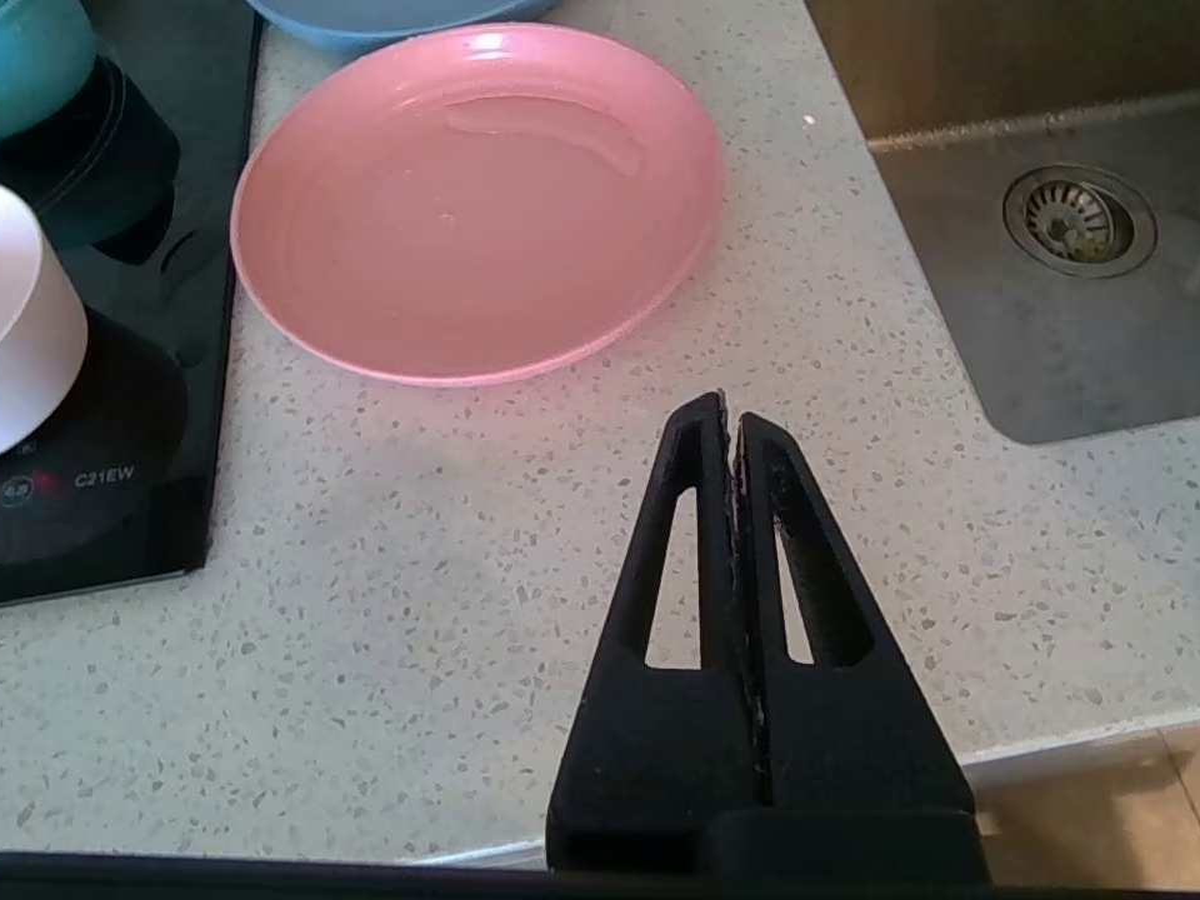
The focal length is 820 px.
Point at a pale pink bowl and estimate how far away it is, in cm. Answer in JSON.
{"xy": [484, 185], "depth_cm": 36.5}
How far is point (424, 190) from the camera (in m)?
0.363
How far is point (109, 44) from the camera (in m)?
0.420
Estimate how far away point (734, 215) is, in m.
0.343
